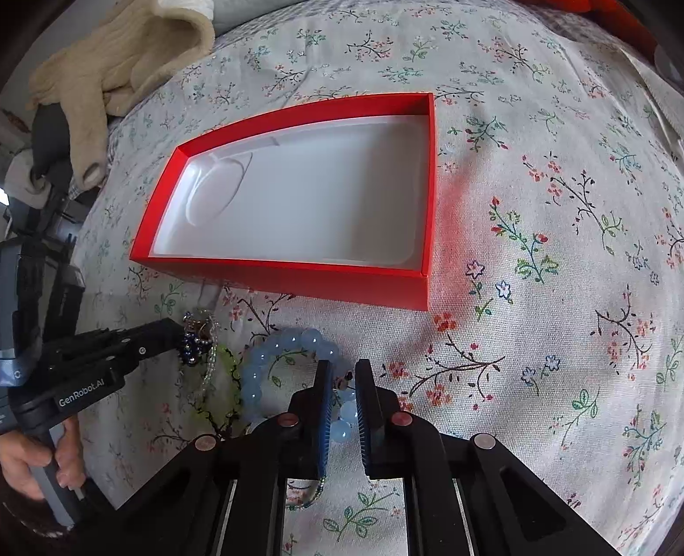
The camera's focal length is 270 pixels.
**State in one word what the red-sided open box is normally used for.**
Storage

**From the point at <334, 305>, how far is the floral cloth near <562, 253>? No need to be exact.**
approx. 13 centimetres

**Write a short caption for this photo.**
Grippers reaching for beaded jewelry beside a box

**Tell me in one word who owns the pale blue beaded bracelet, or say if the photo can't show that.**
Unknown

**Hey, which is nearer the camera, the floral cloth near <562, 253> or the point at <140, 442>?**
the floral cloth near <562, 253>

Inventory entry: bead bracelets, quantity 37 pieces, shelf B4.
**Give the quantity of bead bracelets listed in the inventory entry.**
37 pieces

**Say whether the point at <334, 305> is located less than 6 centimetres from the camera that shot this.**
no

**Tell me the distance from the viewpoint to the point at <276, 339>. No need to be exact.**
approx. 14 centimetres

